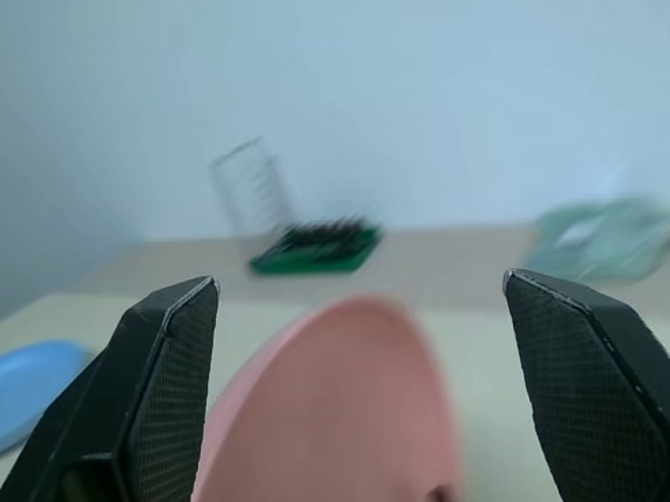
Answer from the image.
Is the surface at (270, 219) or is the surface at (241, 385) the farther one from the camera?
The surface at (270, 219).
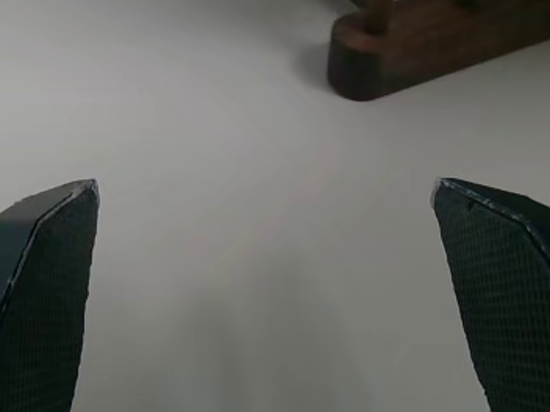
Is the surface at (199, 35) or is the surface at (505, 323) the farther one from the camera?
The surface at (199, 35).
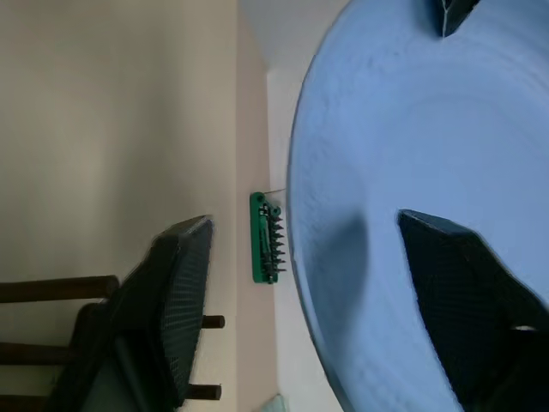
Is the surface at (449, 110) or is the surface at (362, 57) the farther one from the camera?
The surface at (449, 110).
